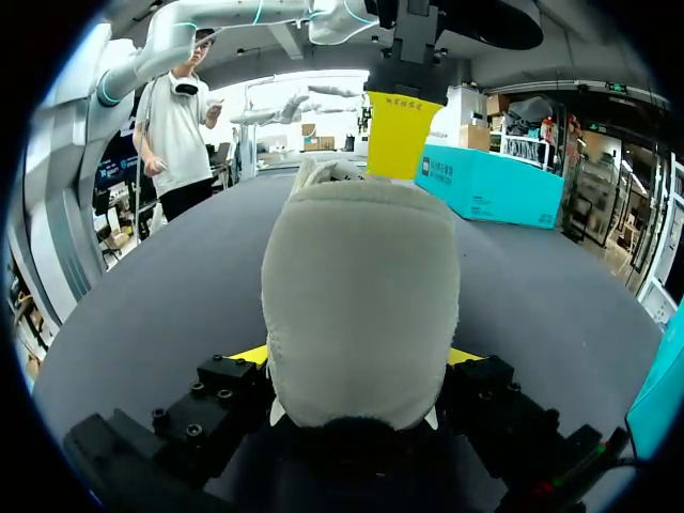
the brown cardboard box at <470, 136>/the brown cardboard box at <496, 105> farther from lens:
the brown cardboard box at <496, 105>
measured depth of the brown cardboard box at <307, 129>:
360.6 cm
